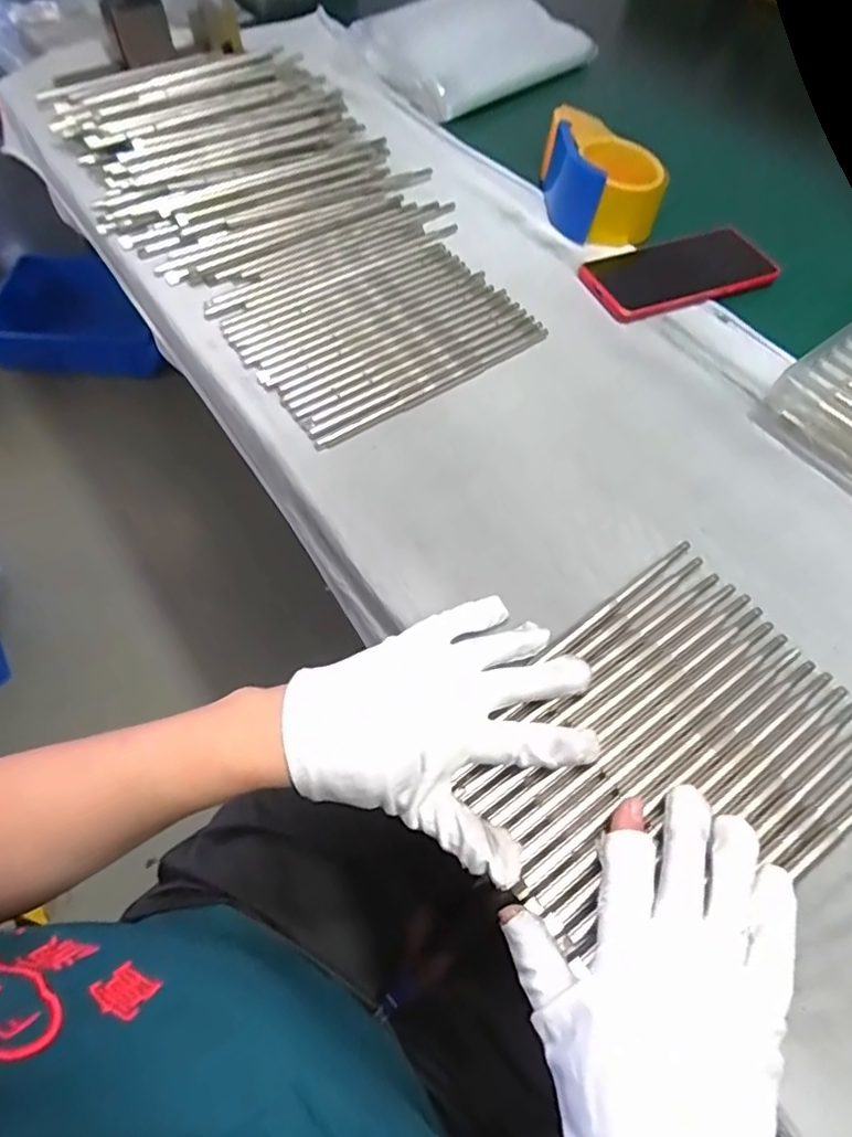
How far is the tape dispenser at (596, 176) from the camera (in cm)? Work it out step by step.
Opposite edges: (580, 111), (580, 244)
Physical span parallel to the image plane ≈ 12.5 cm
Apparent span = 244 − 111 = 133 px
Focal length ≈ 640 px
Distance = focal length × physical span ÷ apparent span = 640 × 12.5 ÷ 133 = 60.2 cm
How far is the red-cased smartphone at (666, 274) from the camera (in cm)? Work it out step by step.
Opposite edges: (594, 296), (763, 252)
Physical span parallel to the image plane ≈ 15.2 cm
Apparent span = √((763 − 594)² + (296 − 252)²) = 175 px
Distance = focal length × physical span ÷ apparent span = 640 × 15.2 ÷ 175 = 55.6 cm
